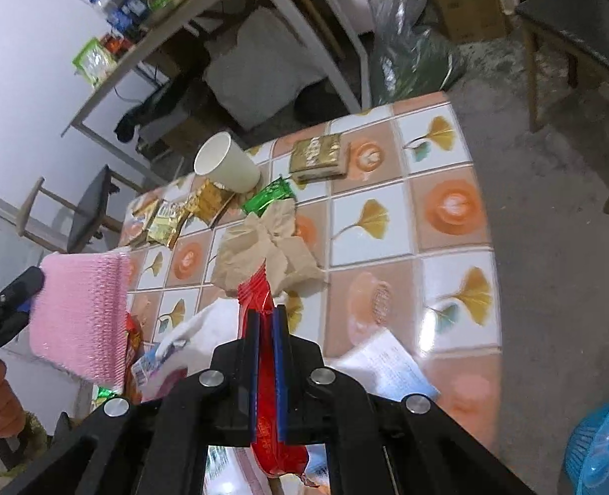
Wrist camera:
1. Guess how far the spot at pixel <116, 370> is from the lens.
About 0.146m.
2. Please give distance of the spot at pixel <139, 117> from the spot at pixel <56, 46>.
About 1.237m.
3. For this image, determine the depth of the spot at pixel <39, 194>.
About 1.299m.
4. hey which is further back, the spot at pixel <314, 50> or the spot at pixel <139, 117>
The spot at pixel <139, 117>.
